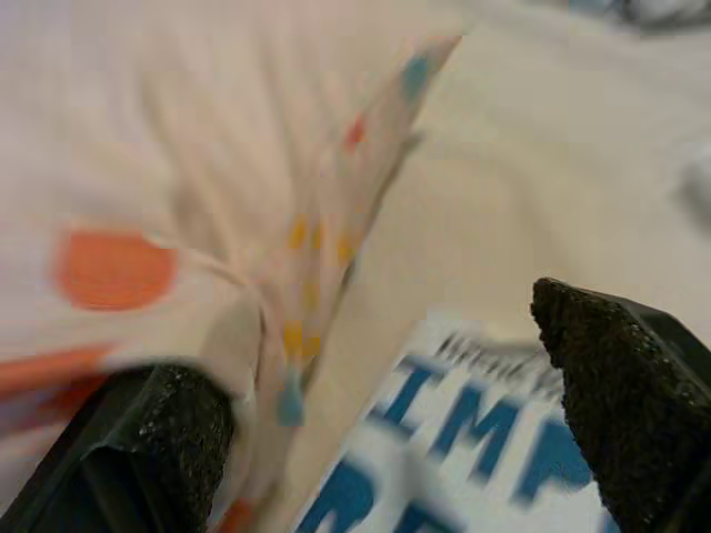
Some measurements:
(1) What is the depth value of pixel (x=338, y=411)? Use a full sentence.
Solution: Along the camera's viewing axis, pixel (x=338, y=411) is 21.9 centimeters out.
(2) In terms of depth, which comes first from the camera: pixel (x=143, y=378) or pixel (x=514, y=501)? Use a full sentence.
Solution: Pixel (x=143, y=378) and pixel (x=514, y=501) differ in depth, and the closer of them is pixel (x=143, y=378).
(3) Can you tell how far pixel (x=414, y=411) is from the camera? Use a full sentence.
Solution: By my estimate, pixel (x=414, y=411) is 20.8 centimeters from the camera.
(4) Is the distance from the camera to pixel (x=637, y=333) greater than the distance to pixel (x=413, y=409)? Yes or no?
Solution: No
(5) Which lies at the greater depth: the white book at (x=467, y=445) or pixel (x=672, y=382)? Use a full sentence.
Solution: Given the white book at (x=467, y=445) and pixel (x=672, y=382), the farther one from the lens is the white book at (x=467, y=445).
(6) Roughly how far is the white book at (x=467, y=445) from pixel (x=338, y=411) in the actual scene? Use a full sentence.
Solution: Taking depth into account, the white book at (x=467, y=445) and pixel (x=338, y=411) are 6.3 centimeters apart.
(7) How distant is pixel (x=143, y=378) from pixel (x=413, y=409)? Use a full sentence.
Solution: The vector from pixel (x=413, y=409) to pixel (x=143, y=378) has a length of 16.0 centimeters.
